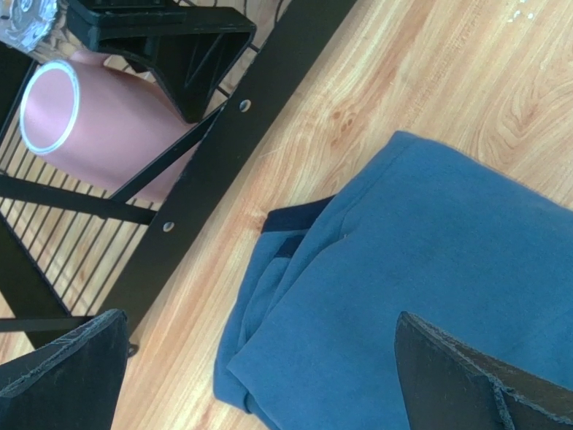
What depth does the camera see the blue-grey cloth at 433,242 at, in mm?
249 millimetres
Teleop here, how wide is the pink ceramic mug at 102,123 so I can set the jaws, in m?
0.09 metres
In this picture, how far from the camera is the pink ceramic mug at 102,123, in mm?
281 millimetres
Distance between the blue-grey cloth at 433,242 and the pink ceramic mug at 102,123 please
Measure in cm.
20 centimetres
